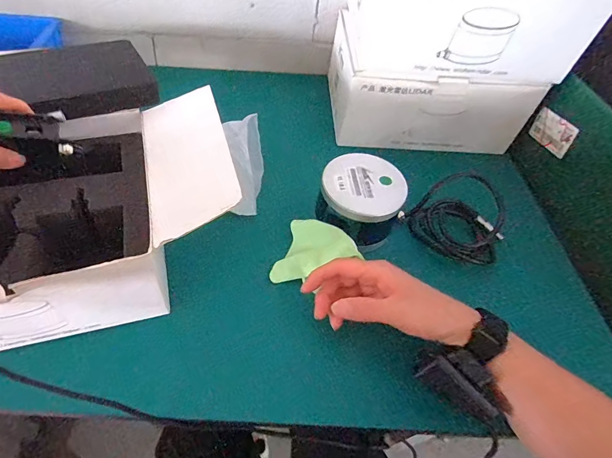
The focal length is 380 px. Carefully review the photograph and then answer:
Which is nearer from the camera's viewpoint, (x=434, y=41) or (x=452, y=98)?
(x=434, y=41)

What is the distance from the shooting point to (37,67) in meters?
0.467

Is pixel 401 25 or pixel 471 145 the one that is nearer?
pixel 401 25

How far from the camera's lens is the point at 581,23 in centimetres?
46.3

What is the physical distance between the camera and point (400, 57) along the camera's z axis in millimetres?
500

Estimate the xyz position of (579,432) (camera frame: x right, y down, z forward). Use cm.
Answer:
(22.4, 16.8, 36.4)

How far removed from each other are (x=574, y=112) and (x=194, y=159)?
1.654 ft

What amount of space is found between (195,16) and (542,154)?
1.932ft

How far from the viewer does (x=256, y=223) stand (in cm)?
49.4

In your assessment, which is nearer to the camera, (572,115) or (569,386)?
(569,386)

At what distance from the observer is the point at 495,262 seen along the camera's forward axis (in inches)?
19.97

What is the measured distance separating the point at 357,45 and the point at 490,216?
289 mm

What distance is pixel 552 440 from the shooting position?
367mm

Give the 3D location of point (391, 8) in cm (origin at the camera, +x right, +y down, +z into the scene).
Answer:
(10.4, -27.9, 47.4)

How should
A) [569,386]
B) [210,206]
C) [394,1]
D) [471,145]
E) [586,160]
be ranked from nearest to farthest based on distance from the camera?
[210,206] → [569,386] → [394,1] → [586,160] → [471,145]

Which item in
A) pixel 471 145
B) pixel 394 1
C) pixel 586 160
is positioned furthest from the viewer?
pixel 471 145

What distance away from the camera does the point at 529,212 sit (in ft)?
1.821

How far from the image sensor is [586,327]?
471 mm

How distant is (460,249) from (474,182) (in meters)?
0.087

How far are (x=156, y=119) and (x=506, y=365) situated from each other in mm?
423

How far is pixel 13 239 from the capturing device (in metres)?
0.325

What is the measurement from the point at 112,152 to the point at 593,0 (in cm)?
55.2

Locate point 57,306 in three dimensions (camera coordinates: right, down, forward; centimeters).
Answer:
(-22.8, 7.1, 32.6)
